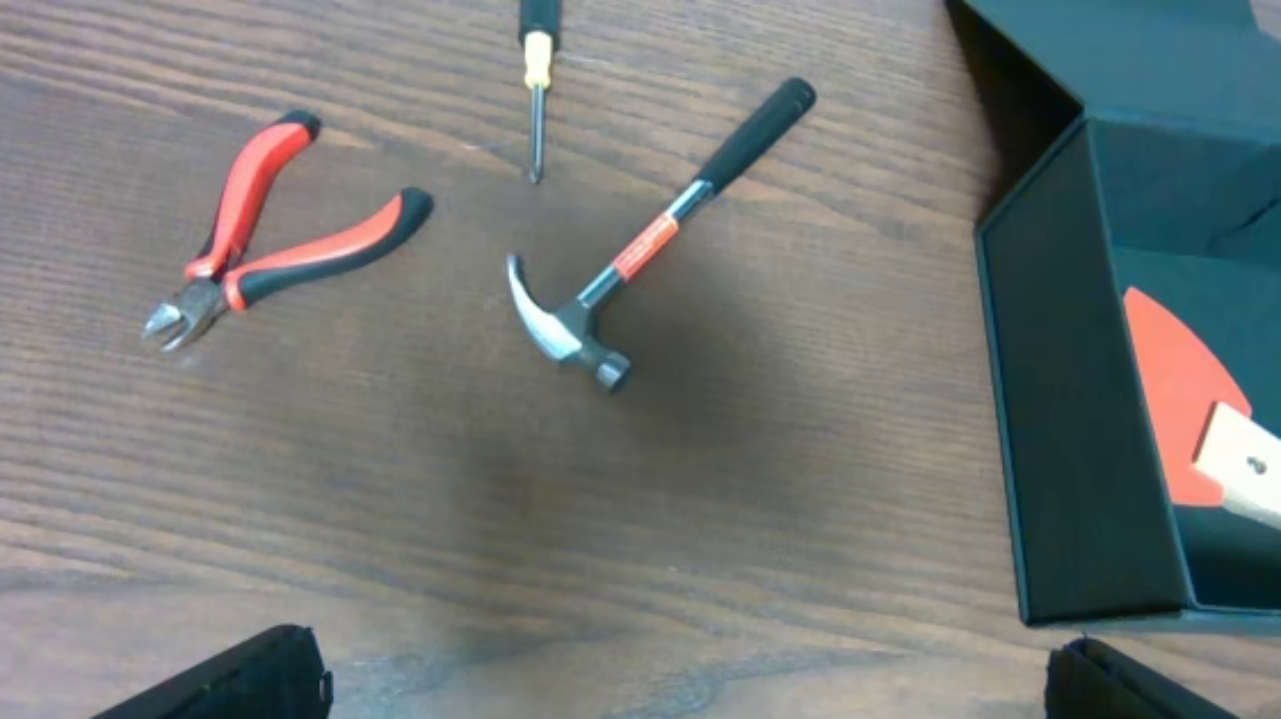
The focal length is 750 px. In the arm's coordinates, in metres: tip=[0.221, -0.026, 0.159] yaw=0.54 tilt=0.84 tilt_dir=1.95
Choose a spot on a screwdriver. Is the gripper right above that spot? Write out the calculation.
Screwdriver: pixel (535, 58)
Going straight down, the gripper lands at: (600, 687)
Error right in the picture ~ -0.042 m
Error up in the picture ~ 0.260 m
Picture right, in the arm's axes = (cos(yaw), sin(yaw)) = (cos(0.54), sin(0.54)) = (0.858, 0.514)
Picture up, in the arm's axes = (-sin(yaw), cos(yaw)) = (-0.514, 0.858)
Move = error right * picture right + error up * picture up = -0.042 * (0.858, 0.514) + 0.260 * (-0.514, 0.858) = (-0.170, 0.201) m
New position = tip + move = (0.221, -0.026) + (-0.170, 0.201) = (0.051, 0.175) m
Length of the move = sqrt((-0.170)**2 + 0.201**2) = 0.263 m
Lined up (within 0.02 m)? 0.263 >= 0.02, so no
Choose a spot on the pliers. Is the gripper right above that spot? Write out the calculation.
Pliers: pixel (224, 286)
Going straight down, the gripper lands at: (600, 687)
Error right in the picture ~ -0.145 m
Error up in the picture ~ 0.136 m
Picture right, in the arm's axes = (cos(yaw), sin(yaw)) = (cos(0.54), sin(0.54)) = (0.858, 0.514)
Picture up, in the arm's axes = (-sin(yaw), cos(yaw)) = (-0.514, 0.858)
Move = error right * picture right + error up * picture up = -0.145 * (0.858, 0.514) + 0.136 * (-0.514, 0.858) = (-0.194, 0.042) m
New position = tip + move = (0.221, -0.026) + (-0.194, 0.042) = (0.027, 0.016) m
Length of the move = sqrt((-0.194)**2 + 0.042**2) = 0.198 m
Lined up (within 0.02 m)? 0.198 >= 0.02, so no
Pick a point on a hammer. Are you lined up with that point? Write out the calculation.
Hammer: pixel (560, 329)
Going straight down, the gripper lands at: (600, 687)
Error right in the picture ~ -0.023 m
Error up in the picture ~ 0.128 m
Picture right, in the arm's axes = (cos(yaw), sin(yaw)) = (cos(0.54), sin(0.54)) = (0.858, 0.514)
Picture up, in the arm's axes = (-sin(yaw), cos(yaw)) = (-0.514, 0.858)
Move = error right * picture right + error up * picture up = -0.023 * (0.858, 0.514) + 0.128 * (-0.514, 0.858) = (-0.086, 0.098) m
New position = tip + move = (0.221, -0.026) + (-0.086, 0.098) = (0.135, 0.072) m
Length of the move = sqrt((-0.086)**2 + 0.098**2) = 0.130 m
Lined up (within 0.02 m)? 0.130 >= 0.02, so no
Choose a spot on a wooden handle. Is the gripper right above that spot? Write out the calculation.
Wooden handle: pixel (1275, 491)
Going straight down, the gripper lands at: (600, 687)
Error right in the picture ~ 0.272 m
Error up in the picture ~ 0.077 m
Picture right, in the arm's axes = (cos(yaw), sin(yaw)) = (cos(0.54), sin(0.54)) = (0.858, 0.514)
Picture up, in the arm's axes = (-sin(yaw), cos(yaw)) = (-0.514, 0.858)
Move = error right * picture right + error up * picture up = 0.272 * (0.858, 0.514) + 0.077 * (-0.514, 0.858) = (0.194, 0.206) m
New position = tip + move = (0.221, -0.026) + (0.194, 0.206) = (0.415, 0.180) m
Length of the move = sqrt(0.194**2 + 0.206**2) = 0.283 m
Lined up (within 0.02 m)? 0.283 >= 0.02, so no
